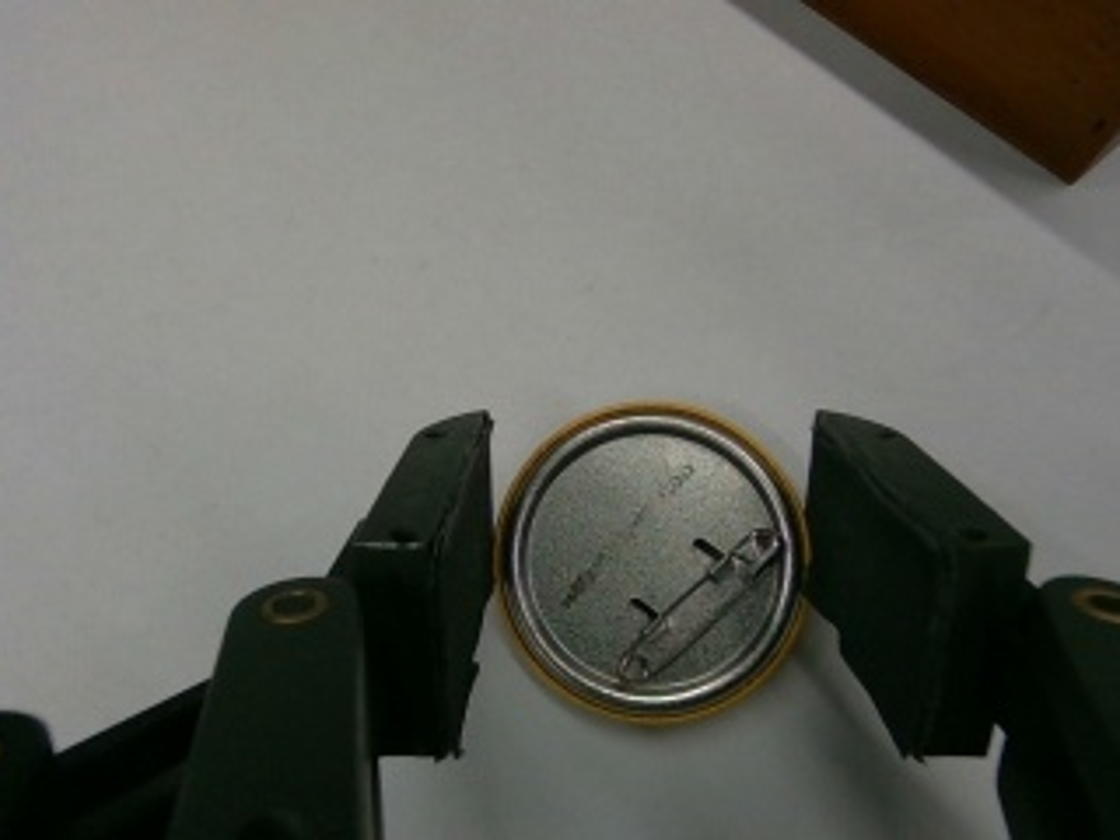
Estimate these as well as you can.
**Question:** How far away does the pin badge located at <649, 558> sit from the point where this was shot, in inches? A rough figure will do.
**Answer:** about 4 inches

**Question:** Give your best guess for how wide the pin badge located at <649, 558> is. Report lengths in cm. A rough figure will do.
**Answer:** about 4 centimeters

